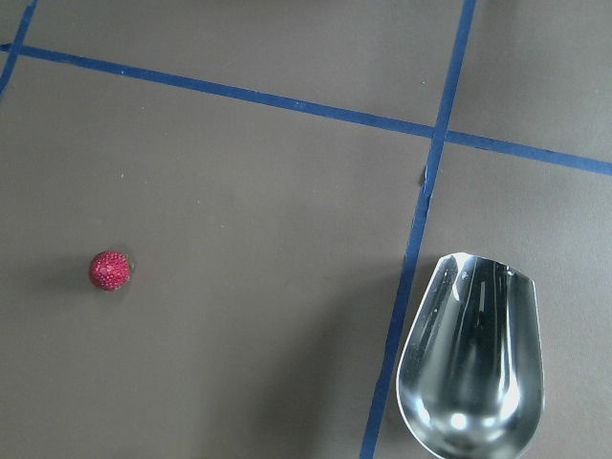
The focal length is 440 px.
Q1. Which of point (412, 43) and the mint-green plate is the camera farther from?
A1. not in this picture

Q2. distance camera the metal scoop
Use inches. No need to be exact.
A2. 13

